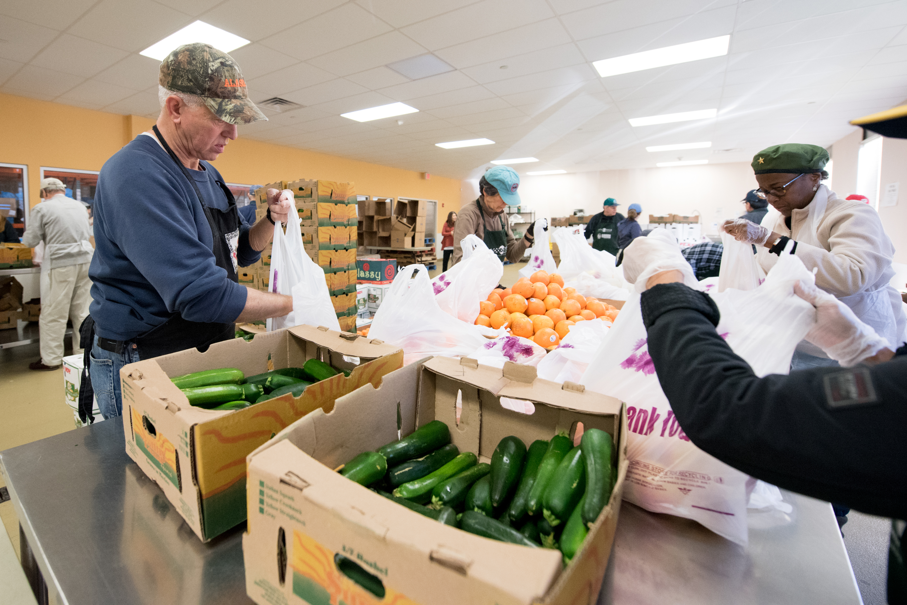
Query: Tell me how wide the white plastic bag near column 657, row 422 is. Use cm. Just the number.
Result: 32.1
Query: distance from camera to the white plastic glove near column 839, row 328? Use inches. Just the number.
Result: 31.2
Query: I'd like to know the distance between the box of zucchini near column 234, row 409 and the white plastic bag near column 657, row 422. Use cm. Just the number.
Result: 68.4
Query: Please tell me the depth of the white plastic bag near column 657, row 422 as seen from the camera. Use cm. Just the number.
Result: 83.8
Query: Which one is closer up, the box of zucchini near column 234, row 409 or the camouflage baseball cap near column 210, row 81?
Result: box of zucchini
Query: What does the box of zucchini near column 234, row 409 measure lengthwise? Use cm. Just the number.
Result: 45.9
